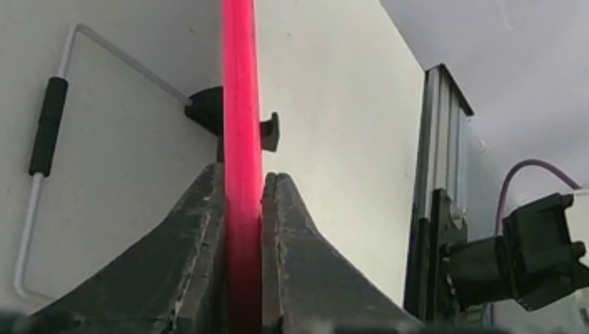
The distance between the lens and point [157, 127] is 43.2 cm.
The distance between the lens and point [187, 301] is 8.2 cm.
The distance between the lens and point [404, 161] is 74.7 cm.
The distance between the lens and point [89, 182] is 37.5 cm.
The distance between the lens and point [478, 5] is 86.5 cm.
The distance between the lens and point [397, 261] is 66.8 cm.
